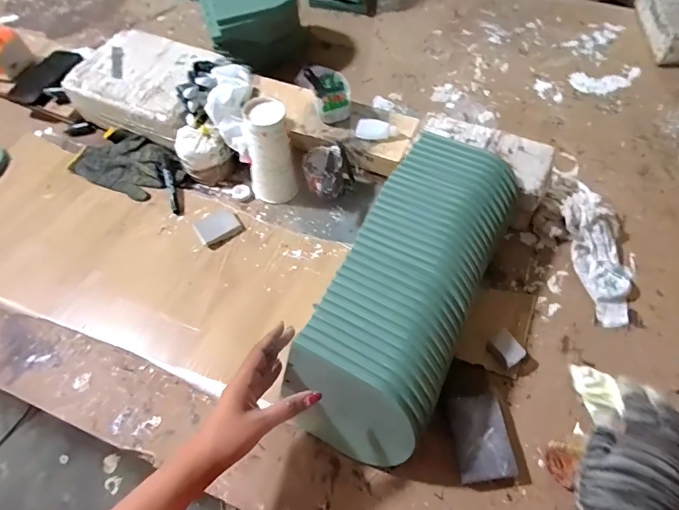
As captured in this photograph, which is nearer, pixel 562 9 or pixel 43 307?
pixel 43 307

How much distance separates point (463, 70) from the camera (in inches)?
37.02

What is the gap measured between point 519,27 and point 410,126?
0.459m

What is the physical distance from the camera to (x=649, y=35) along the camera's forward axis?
3.035 ft

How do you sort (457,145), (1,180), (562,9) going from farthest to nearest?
1. (562,9)
2. (1,180)
3. (457,145)

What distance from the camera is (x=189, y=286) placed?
0.701 meters

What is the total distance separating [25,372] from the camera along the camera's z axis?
626 mm

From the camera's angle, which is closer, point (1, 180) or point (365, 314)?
point (365, 314)

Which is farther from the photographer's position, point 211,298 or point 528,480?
point 211,298

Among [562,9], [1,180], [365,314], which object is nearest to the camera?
[365,314]

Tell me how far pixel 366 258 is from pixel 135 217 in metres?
0.488

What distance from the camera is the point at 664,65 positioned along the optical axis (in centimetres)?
88.8

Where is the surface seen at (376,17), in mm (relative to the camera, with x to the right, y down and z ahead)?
(89, -563, 1044)

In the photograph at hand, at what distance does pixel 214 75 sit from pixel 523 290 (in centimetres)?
61.6

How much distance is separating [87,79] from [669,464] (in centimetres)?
104.3

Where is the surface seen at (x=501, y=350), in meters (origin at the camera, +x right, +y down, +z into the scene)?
(0.226, 0.133, 0.582)

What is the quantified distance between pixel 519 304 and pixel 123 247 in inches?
26.25

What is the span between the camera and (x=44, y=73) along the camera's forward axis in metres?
0.992

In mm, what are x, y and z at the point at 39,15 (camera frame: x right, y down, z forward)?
(-795, -634, 1214)

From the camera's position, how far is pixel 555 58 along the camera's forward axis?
0.935m

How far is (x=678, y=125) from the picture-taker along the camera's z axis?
2.672 ft

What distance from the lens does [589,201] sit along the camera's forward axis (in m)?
0.676

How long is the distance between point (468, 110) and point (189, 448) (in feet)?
2.579
